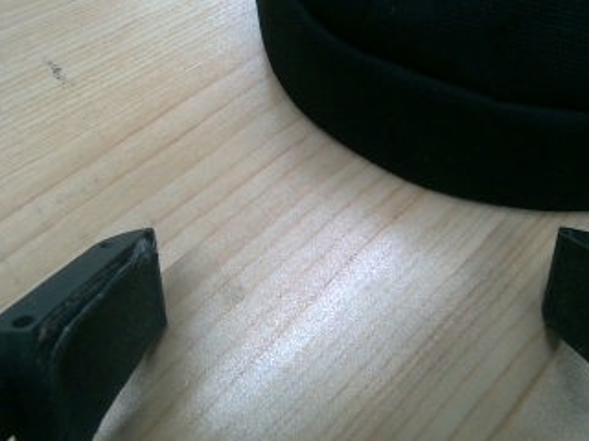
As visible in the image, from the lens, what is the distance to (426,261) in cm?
12.2

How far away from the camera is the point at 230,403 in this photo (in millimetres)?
106

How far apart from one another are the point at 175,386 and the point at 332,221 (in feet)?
0.21

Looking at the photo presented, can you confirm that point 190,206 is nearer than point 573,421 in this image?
No

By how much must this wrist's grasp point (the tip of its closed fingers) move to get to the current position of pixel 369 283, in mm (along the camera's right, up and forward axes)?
(8, -12, 6)

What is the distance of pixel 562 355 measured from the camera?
0.09m

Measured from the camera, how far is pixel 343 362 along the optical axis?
0.11 metres

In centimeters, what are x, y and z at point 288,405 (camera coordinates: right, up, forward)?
(-0.2, -4.9, 10.5)

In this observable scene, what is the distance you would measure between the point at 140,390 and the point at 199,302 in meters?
0.03

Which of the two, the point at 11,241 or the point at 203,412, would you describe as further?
the point at 11,241

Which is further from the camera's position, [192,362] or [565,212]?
[565,212]

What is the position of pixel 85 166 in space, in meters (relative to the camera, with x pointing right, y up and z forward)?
(-0.072, 0.019, 0.140)

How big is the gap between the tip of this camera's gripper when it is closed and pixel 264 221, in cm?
3.0

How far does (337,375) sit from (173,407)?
0.139 feet

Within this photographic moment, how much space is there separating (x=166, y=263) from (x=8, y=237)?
52 millimetres

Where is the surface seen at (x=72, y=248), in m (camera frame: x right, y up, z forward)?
(-0.069, -0.009, 0.126)

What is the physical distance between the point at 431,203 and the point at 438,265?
0.072ft

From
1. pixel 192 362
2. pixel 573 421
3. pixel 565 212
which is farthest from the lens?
pixel 565 212

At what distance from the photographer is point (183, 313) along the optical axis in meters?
0.11

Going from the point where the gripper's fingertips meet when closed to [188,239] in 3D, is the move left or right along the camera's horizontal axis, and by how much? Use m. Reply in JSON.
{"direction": "left", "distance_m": 0.048}

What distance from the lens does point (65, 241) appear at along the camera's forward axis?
5.02 inches

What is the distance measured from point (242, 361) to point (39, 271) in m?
0.07

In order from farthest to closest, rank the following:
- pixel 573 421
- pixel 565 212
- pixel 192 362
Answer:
pixel 565 212
pixel 192 362
pixel 573 421

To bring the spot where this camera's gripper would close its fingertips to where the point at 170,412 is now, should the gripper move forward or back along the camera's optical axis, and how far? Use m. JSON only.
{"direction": "back", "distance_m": 0.020}

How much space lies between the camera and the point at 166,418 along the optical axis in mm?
92

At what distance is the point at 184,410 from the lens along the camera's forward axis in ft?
0.34

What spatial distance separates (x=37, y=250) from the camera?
0.414 feet
